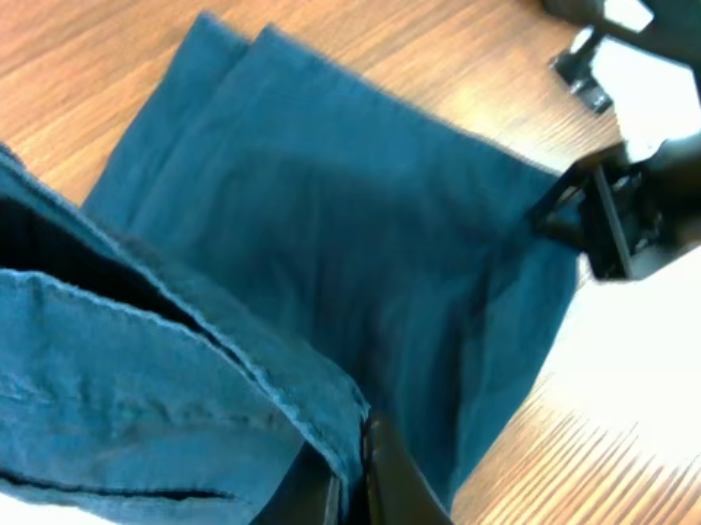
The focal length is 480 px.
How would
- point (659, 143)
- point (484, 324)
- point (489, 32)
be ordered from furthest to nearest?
point (489, 32)
point (484, 324)
point (659, 143)

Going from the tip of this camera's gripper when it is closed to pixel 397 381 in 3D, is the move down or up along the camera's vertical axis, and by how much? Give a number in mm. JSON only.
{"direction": "down", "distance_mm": 42}

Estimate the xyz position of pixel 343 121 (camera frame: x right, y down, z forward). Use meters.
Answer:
(-0.004, -0.098, 0.331)

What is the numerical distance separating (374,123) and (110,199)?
0.18 meters

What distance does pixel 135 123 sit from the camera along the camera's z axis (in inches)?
12.25

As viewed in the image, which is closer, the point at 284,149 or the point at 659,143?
the point at 659,143

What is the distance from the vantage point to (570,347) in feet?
1.06

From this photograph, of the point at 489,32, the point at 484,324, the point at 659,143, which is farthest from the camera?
the point at 489,32

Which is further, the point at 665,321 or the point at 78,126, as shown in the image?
the point at 665,321

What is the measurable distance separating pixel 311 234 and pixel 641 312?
0.792 feet

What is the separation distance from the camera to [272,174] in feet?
1.04

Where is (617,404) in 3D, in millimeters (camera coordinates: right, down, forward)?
(182, 97, 318)

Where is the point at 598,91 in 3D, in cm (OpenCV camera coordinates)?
(12.8, -8.9, 24.1)

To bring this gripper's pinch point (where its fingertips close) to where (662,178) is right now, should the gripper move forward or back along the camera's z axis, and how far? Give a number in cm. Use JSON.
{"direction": "forward", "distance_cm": 12.7}

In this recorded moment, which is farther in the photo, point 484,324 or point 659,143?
point 484,324

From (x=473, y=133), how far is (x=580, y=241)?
0.11 metres

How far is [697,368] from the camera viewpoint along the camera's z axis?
0.33 metres

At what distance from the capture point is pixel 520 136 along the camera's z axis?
347 mm

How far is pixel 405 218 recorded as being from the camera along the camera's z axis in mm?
323

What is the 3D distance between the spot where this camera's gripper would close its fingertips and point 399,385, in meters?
0.21

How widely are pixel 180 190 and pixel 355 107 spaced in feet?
0.43

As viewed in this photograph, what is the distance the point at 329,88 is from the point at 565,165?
0.598 feet

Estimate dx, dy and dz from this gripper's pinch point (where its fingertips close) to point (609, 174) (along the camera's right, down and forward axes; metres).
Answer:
(0.125, -0.077, 0.132)

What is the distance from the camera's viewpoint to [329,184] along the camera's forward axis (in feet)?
1.05

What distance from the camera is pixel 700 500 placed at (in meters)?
0.31

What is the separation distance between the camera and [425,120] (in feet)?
1.11

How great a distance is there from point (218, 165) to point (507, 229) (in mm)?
202
